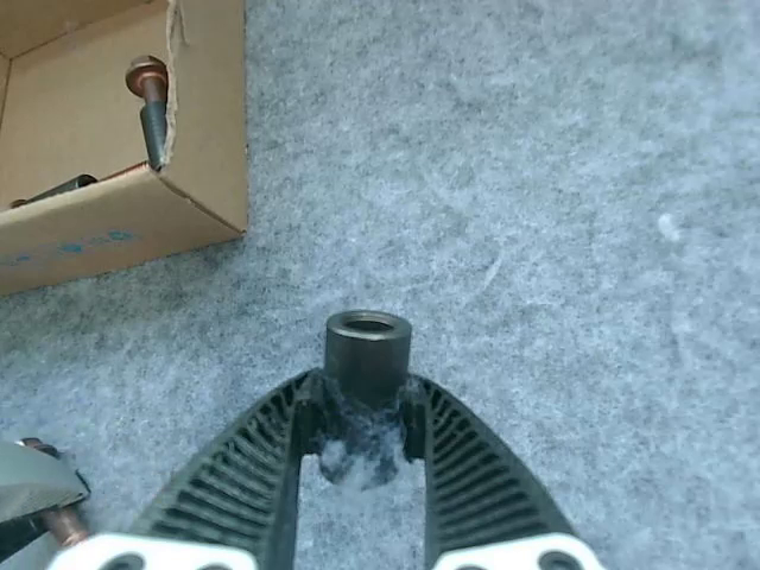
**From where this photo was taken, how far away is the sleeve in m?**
Seen from the camera, the sleeve lies at a depth of 0.107 metres.

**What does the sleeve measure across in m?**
Width-wise, the sleeve comes in at 0.018 metres.

